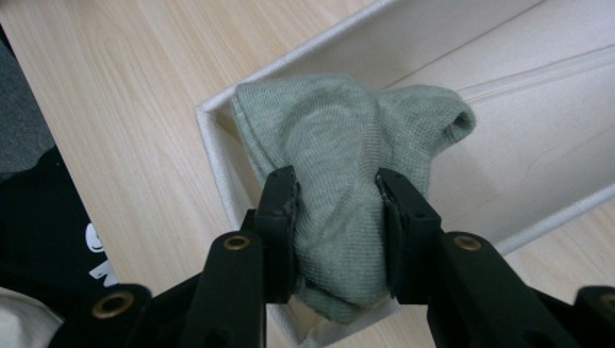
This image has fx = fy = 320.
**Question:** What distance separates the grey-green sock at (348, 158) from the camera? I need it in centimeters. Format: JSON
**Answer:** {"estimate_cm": 9.2}

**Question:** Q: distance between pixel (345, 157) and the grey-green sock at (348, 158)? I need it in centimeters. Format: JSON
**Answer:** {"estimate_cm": 0.1}

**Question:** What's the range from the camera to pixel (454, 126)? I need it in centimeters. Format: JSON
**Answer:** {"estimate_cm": 11.3}

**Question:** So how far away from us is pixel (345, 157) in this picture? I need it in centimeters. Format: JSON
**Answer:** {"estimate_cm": 9.3}

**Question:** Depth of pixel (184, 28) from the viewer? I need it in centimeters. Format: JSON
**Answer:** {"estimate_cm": 24.8}

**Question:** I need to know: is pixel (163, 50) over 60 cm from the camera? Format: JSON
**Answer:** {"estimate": false}

